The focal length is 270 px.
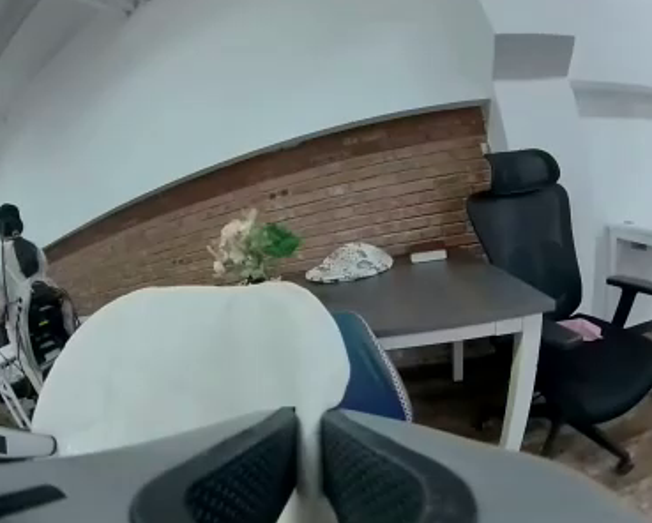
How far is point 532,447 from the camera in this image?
788mm

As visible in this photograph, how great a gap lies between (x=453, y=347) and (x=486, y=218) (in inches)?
30.29

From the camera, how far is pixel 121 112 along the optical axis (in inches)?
51.66

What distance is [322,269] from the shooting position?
1.290 metres

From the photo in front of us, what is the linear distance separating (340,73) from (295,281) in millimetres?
993

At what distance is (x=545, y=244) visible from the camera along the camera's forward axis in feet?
2.932

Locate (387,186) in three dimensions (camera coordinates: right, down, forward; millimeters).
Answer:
(310, -376, 1297)

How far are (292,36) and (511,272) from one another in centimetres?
143.0

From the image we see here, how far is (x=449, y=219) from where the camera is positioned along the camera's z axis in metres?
1.274

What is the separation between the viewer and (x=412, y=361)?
144.7 cm

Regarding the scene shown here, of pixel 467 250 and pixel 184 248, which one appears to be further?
pixel 184 248

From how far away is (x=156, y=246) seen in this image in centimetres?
159.7

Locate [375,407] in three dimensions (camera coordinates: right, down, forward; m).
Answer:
(0.103, 0.295, 0.491)

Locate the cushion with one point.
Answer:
[189, 354]

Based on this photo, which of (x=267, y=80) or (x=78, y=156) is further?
(x=78, y=156)

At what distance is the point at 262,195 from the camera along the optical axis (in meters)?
1.412

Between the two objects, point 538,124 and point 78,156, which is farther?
point 78,156

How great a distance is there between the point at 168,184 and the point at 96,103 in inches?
36.80
